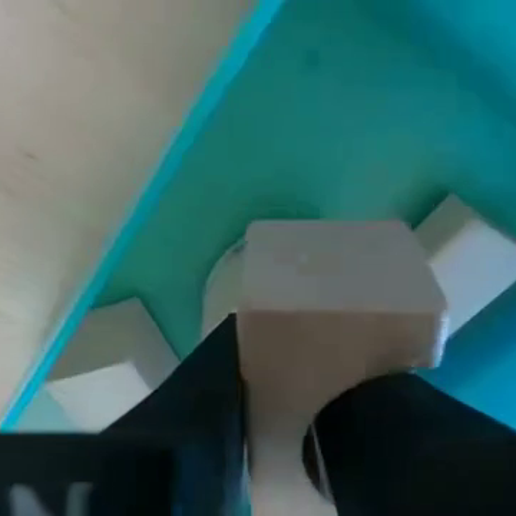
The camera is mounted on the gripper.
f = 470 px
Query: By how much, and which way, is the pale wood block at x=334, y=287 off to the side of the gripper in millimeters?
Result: 8 millimeters to the right.
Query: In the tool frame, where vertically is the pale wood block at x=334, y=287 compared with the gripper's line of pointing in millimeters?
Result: 24 millimeters up.
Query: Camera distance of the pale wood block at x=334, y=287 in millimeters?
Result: Around 76 millimeters.
